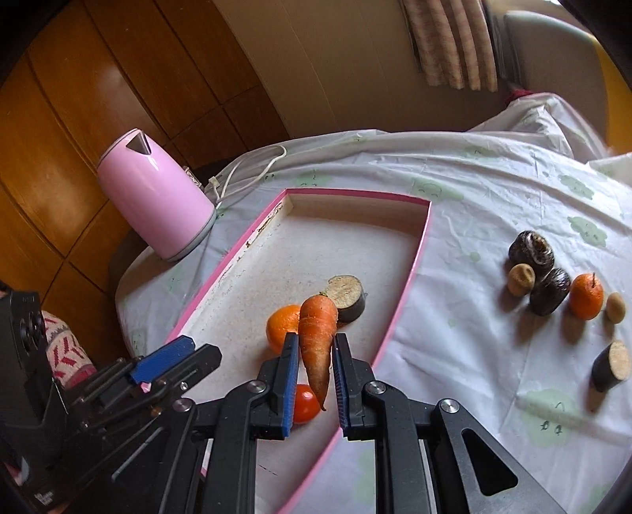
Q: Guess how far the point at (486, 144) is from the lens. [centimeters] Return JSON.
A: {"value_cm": 25.6}
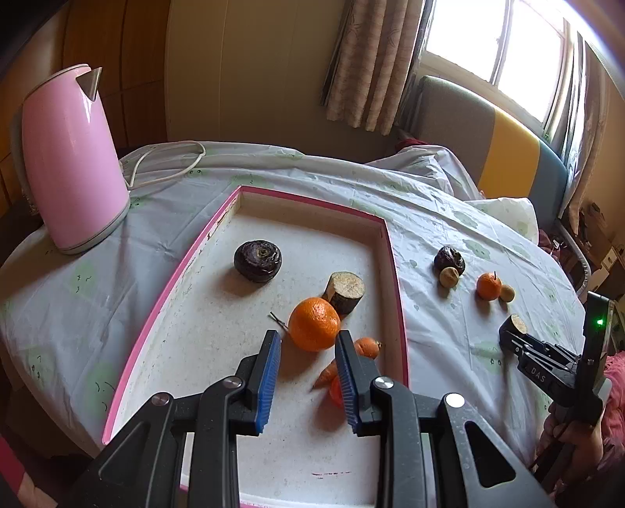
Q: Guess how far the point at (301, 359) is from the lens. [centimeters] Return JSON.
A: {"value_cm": 17.7}
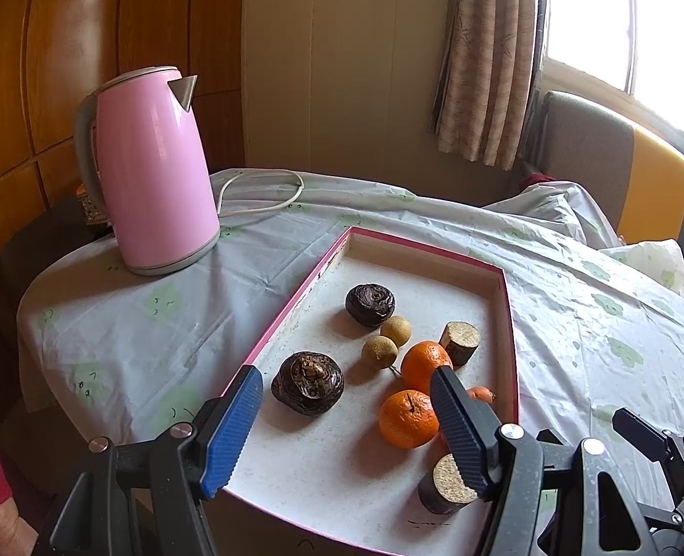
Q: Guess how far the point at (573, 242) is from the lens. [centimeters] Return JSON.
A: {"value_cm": 44.7}
